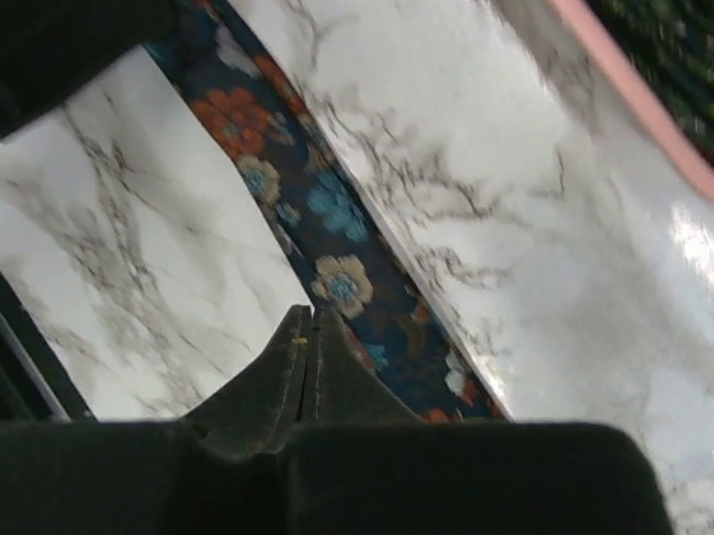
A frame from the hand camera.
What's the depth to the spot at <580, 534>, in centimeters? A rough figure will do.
roughly 3 centimeters

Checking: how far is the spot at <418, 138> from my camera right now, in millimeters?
roughly 228 millimeters

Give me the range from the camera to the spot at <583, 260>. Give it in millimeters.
roughly 221 millimeters

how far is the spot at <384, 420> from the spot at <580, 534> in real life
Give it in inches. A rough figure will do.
roughly 2 inches

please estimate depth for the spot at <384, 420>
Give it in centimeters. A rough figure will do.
roughly 8 centimeters

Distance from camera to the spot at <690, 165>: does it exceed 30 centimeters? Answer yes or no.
no

